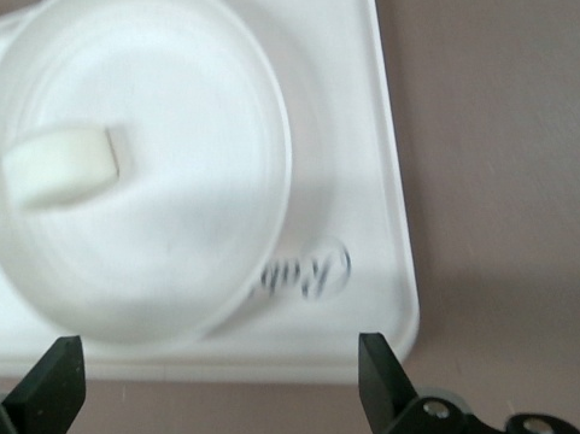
**Question:** Given the gripper's current pointing direction, how far ahead of the fingertips is the plate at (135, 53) in inches?
**Answer:** 4.5

**Question:** Vertical offset of the plate w.r.t. gripper axis, gripper frame. I need it in inches.
**Answer:** up by 4.5

**Question:** Would a move to the left bring the gripper in line with the plate? Return a boolean.
**Answer:** True

